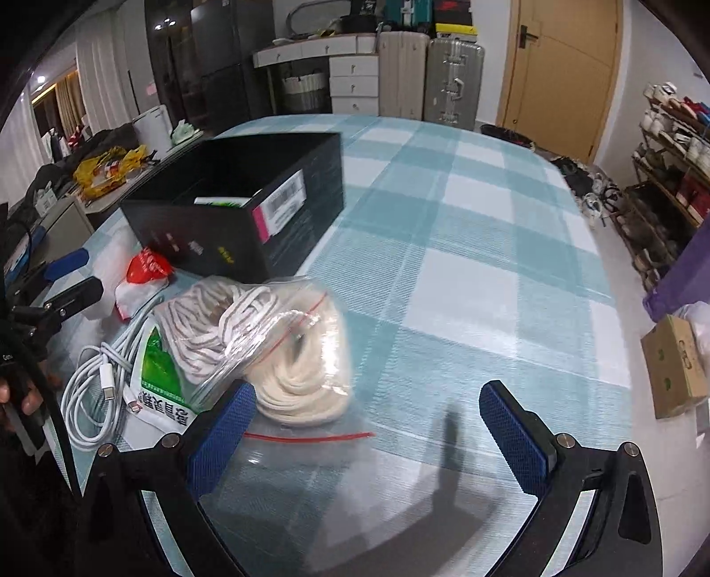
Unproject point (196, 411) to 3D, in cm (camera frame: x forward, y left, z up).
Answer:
(11.6, 9.2, -5.5)

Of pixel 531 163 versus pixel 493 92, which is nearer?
pixel 531 163

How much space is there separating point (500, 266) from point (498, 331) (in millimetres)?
63

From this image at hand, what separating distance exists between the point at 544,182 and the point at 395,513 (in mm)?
421

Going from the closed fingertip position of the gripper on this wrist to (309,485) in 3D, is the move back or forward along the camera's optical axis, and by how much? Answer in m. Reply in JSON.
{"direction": "back", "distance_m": 0.019}

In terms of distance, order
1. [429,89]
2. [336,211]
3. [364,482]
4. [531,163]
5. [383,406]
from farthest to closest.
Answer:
1. [429,89]
2. [531,163]
3. [336,211]
4. [383,406]
5. [364,482]

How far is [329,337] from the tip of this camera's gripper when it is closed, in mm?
30

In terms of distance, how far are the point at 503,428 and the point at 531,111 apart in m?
2.41

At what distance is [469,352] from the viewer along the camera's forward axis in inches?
6.03

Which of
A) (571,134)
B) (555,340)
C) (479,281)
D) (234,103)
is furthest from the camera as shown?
(234,103)

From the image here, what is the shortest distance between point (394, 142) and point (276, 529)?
0.45 meters

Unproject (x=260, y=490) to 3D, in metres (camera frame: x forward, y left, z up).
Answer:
(0.106, 0.054, -0.091)

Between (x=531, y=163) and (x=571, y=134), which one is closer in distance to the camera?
(x=531, y=163)

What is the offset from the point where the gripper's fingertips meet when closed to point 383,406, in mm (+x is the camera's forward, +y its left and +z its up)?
(6, -6, -15)

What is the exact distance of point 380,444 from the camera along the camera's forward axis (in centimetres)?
12.3

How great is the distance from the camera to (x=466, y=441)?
12.2cm

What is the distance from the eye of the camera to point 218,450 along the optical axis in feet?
0.23

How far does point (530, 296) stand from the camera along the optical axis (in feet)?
0.58

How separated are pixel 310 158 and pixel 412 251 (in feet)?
0.33

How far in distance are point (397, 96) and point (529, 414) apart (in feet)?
6.29

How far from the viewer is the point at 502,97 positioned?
1.44 m

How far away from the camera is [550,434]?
0.216ft

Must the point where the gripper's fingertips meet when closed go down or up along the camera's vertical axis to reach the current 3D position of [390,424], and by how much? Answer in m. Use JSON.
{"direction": "down", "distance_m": 0.023}

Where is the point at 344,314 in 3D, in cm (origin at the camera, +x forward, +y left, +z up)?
(17.0, 1.5, -0.4)

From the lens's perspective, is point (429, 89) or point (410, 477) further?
point (429, 89)

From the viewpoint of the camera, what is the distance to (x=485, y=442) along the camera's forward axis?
12.1 centimetres

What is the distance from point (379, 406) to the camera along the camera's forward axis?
0.14 metres
